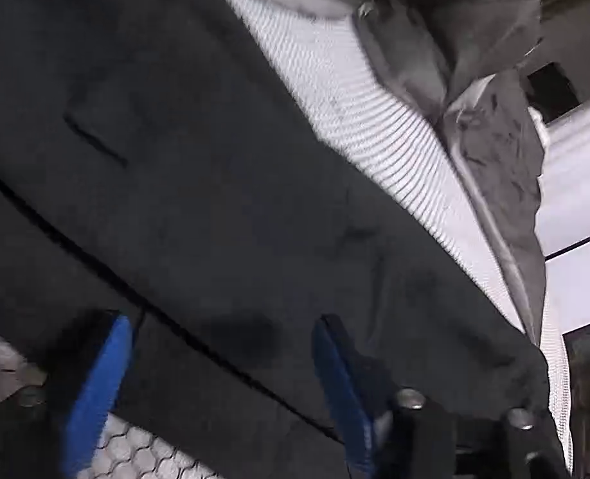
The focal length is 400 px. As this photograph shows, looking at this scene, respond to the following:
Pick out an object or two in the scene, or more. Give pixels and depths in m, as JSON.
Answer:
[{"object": "black pants", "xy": [116, 122], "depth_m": 0.131}]

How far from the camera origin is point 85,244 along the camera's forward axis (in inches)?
4.35

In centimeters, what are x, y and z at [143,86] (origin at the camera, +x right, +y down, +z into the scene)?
(-6.0, -6.3, 14.3)

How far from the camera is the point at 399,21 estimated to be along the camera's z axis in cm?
46.7

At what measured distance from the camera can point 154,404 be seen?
11.2cm

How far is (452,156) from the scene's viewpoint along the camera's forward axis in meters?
0.539

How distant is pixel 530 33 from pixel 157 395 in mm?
646

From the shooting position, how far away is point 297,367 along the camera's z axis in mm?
145

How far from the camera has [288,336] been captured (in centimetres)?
14.9

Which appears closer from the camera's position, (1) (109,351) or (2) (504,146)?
(1) (109,351)

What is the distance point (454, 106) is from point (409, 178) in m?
0.211

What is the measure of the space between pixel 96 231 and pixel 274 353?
77 mm

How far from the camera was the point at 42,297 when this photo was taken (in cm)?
9.7

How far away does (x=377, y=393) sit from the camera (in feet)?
0.271

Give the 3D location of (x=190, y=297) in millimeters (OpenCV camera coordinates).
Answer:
(-36, 20, 132)

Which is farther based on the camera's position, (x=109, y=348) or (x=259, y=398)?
(x=259, y=398)

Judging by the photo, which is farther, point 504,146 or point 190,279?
point 504,146

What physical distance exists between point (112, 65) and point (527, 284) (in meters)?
0.673
